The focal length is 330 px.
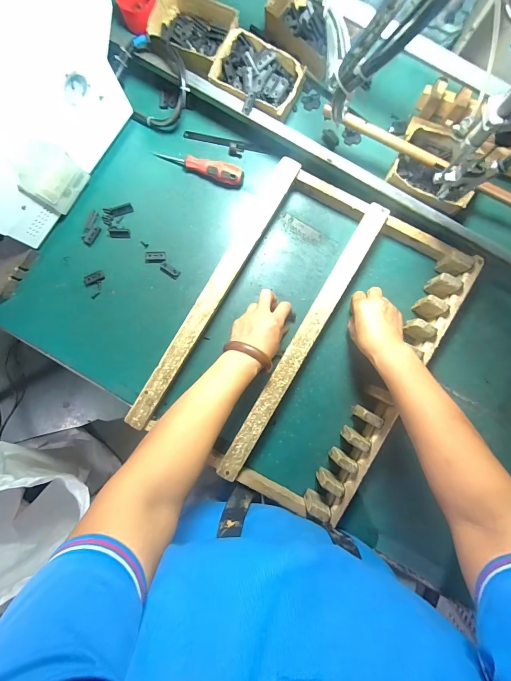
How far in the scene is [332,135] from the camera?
0.586 metres

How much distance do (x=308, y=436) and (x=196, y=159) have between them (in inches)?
20.52

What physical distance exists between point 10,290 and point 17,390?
1132mm

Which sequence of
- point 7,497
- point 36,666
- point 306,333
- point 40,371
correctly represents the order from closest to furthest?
point 36,666
point 306,333
point 7,497
point 40,371

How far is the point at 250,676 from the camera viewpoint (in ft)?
0.624

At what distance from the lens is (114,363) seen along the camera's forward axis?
1.921 feet

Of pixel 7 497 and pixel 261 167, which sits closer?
pixel 261 167

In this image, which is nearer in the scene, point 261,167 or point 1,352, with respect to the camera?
point 261,167

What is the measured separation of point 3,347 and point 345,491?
1.603m

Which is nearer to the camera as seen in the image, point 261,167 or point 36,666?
point 36,666

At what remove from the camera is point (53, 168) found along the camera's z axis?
1.649ft

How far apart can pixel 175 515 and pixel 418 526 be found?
45.4cm

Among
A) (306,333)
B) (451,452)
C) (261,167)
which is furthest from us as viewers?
(261,167)

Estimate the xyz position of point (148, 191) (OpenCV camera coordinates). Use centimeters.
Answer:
(-19.4, -27.0, 59.8)

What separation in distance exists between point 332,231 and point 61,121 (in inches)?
17.73

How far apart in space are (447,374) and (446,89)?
484 millimetres

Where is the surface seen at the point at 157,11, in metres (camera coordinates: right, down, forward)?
(-0.167, -0.564, 0.564)

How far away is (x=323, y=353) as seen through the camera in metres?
0.576

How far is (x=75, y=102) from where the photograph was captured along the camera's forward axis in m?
0.480

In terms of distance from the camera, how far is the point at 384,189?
54.8cm

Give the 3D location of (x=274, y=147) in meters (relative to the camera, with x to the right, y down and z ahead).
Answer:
(0.033, -0.339, 0.579)

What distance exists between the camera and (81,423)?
1.427 meters

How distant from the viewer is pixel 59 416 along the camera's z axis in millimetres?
1443
